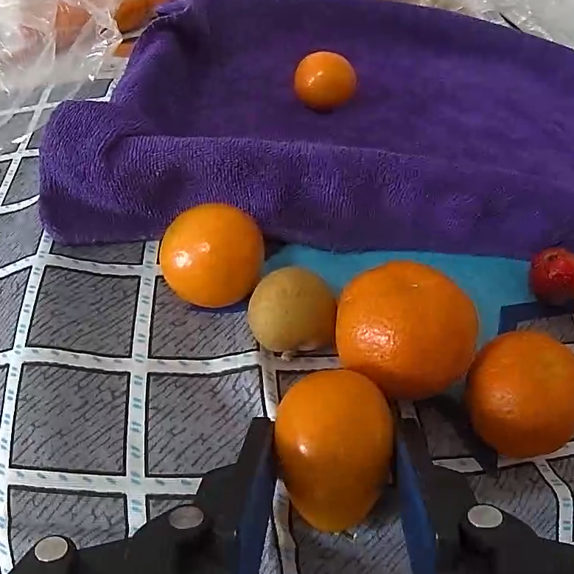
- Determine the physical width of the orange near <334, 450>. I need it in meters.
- 0.028 meters
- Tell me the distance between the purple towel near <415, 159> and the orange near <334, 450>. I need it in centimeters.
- 10.3 centimeters
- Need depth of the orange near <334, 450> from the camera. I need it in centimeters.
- 10.1 centimeters
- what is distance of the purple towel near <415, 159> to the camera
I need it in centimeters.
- 15.0 centimeters
